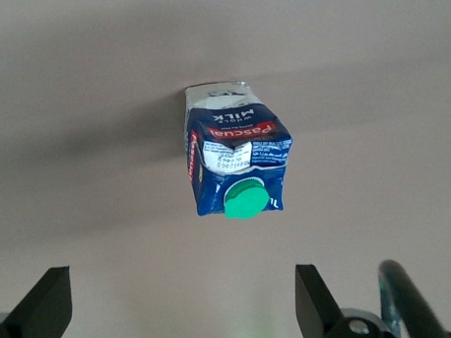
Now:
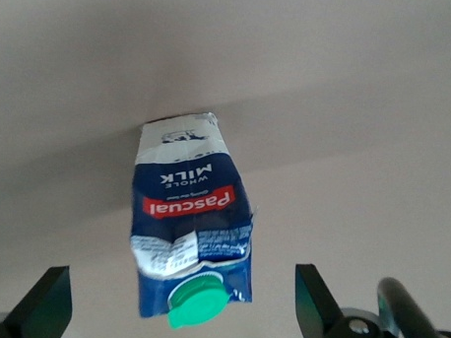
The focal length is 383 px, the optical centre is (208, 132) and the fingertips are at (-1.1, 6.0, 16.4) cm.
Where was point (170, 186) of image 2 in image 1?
[221, 122]
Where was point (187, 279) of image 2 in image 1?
[240, 180]
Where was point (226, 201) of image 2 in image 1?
[269, 130]
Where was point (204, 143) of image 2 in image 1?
[244, 97]
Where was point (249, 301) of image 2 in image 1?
[281, 209]
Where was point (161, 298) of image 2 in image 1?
[219, 195]
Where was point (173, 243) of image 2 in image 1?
[234, 149]
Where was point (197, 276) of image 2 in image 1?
[247, 179]
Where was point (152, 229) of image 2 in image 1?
[216, 140]
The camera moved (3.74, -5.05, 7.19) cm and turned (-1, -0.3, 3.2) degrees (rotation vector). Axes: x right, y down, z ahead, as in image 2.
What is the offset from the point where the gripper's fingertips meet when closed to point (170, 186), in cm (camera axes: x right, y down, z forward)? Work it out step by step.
Match in image 1: (221, 122)
Lens distortion: small
Corrected for the turn = (221, 122) rotated by (1, 0.3, -3.2) degrees = (222, 115)
Parallax in y = 115 - 186 = -71 px
Pixels from centre = 115 - 132 = -17 px
Depth = (focal length * move down - pixels from centre * move ahead) / parallax = (383 * (-5.05) - (-17) * 7.19) / (-71) = (-1934.15 - (-122.23)) / (-71) = -1811.92 / (-71) = 25.5 cm
Right of the camera = (x - centre x) * depth / focal length = (170 - 208) * 25.5 / 383 = -2.5 cm
Down from the camera = (y - centre y) * depth / focal length = (186 - 132) * 25.5 / 383 = 3.6 cm
From the fingertips = (right, down, depth) - fingertips = (-2.5, 3.6, 25.5) - (-1.1, 6.0, 16.4) = (-1.4, -2.4, 9.1) cm
Is that point where the fingertips would close? no
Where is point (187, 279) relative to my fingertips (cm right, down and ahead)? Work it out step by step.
Match in image 1: (240, 180)
Lens distortion: small
Corrected for the turn = (240, 180) rotated by (1, 0.3, -3.2) degrees = (244, 171)
Parallax in y = 171 - 279 = -108 px
Pixels from centre = 171 - 132 = 39 px
Depth = (focal length * move down - pixels from centre * move ahead) / parallax = (383 * (-5.05) - 39 * 7.19) / (-108) = (-1934.15 - 280.41) / (-108) = -2214.56 / (-108) = 20.5 cm
Right of the camera = (x - centre x) * depth / focal length = (187 - 208) * 20.5 / 383 = -1.1 cm
Down from the camera = (y - centre y) * depth / focal length = (279 - 132) * 20.5 / 383 = 7.9 cm
From the fingertips = (right, down, depth) - fingertips = (-1.1, 7.9, 20.5) - (-1.1, 6.0, 16.4) = (0.0, 1.9, 4.1) cm
Is that point where the fingertips would close? no
